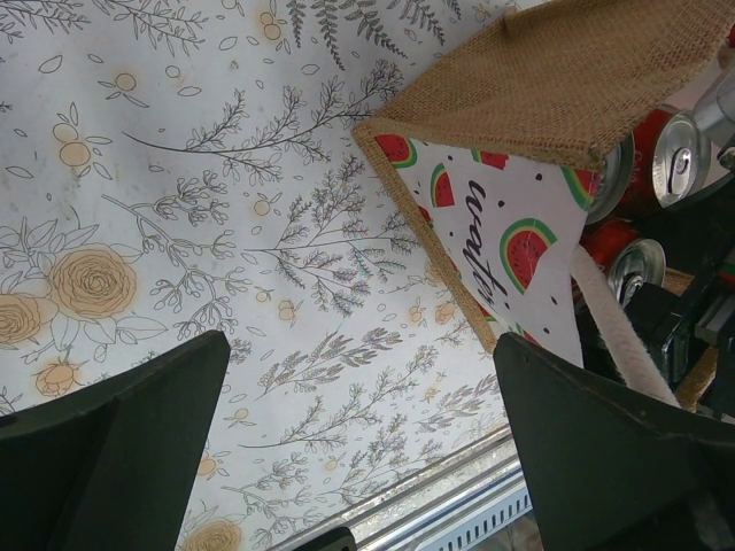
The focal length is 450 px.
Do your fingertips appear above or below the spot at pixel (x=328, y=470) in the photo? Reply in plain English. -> In the photo, the fingertips are above the spot at pixel (x=328, y=470).
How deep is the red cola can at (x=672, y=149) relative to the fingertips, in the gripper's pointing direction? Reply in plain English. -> The remaining forward travel before the fingers are even with the red cola can at (x=672, y=149) is 0.119 meters.
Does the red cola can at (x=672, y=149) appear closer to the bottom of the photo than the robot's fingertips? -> No.
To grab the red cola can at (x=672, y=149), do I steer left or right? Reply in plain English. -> Measured against the claw, the red cola can at (x=672, y=149) lies right.
